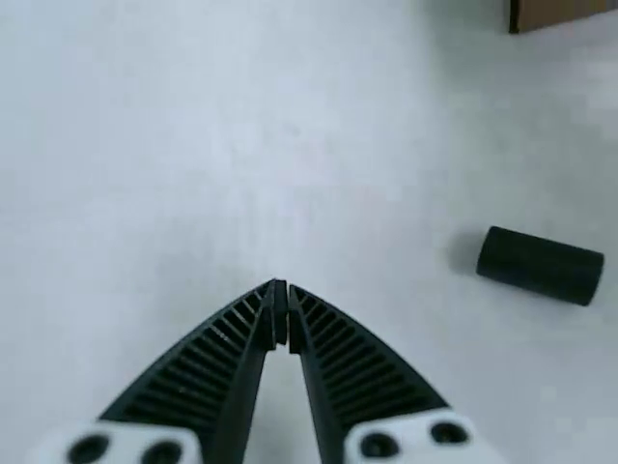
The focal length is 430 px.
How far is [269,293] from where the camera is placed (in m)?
0.124

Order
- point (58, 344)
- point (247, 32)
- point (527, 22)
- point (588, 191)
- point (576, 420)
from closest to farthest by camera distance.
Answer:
point (576, 420) → point (588, 191) → point (527, 22) → point (58, 344) → point (247, 32)

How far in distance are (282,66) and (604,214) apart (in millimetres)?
157

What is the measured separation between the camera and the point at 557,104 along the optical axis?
0.550 ft

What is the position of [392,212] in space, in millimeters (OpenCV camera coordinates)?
(33, -8, 174)

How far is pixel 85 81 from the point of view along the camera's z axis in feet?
0.902

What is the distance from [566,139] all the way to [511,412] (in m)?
0.099

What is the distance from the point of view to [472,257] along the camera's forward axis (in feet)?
0.515

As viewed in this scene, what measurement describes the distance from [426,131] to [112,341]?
0.545 ft

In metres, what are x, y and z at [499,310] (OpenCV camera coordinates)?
(0.064, 0.027, 0.147)

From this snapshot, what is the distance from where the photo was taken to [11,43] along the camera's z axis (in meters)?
0.324

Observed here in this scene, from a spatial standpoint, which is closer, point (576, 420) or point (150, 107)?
point (576, 420)

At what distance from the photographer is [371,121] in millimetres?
193

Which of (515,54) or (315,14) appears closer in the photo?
(515,54)

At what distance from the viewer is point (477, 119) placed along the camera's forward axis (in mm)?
176

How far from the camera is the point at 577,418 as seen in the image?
0.423ft

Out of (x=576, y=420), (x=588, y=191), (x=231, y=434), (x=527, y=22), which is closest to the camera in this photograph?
(x=231, y=434)

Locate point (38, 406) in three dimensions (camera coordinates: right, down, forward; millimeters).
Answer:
(-124, 80, 199)

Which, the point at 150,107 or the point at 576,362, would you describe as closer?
the point at 576,362

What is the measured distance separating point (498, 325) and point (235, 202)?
122 millimetres

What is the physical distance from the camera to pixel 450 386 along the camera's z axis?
0.144 metres

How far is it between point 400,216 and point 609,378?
3.33 inches
